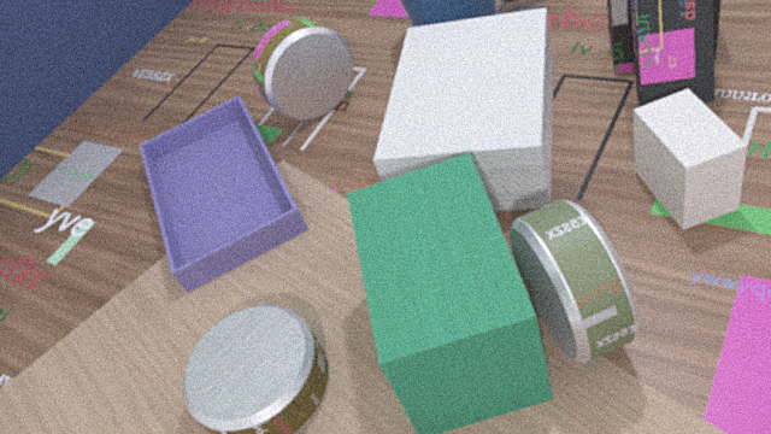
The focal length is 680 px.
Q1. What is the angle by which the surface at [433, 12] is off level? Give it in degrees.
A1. about 80°

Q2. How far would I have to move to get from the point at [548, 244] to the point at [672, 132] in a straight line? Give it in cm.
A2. about 13 cm

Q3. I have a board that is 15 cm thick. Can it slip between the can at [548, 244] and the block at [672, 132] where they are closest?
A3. no

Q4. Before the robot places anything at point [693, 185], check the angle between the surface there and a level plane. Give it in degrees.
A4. about 90°

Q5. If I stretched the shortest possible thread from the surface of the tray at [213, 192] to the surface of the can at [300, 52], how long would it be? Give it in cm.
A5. about 2 cm

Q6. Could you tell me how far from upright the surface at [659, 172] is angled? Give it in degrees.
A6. about 0°

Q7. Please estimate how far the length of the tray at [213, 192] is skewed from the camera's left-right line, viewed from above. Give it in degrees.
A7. about 66°

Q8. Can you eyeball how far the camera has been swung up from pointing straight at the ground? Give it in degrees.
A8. about 45°

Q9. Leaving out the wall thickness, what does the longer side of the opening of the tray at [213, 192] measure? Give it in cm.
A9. about 17 cm

